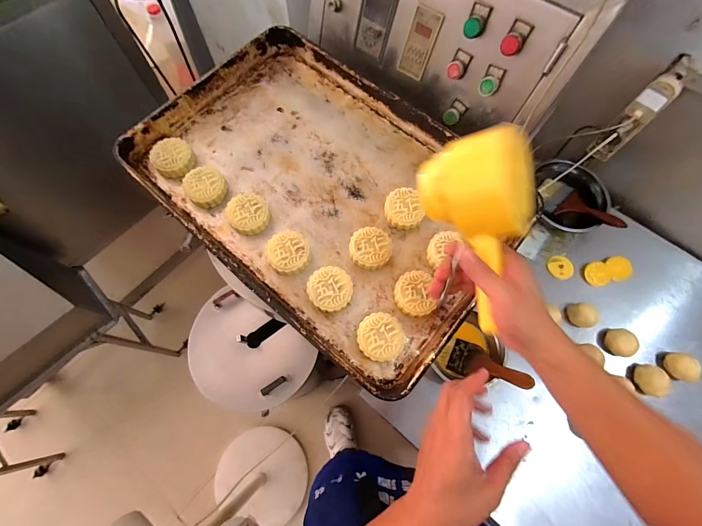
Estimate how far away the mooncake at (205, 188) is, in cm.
53.5
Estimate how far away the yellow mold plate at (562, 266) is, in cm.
76.0
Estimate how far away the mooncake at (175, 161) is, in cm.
55.2
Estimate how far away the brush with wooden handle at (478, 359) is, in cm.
63.4
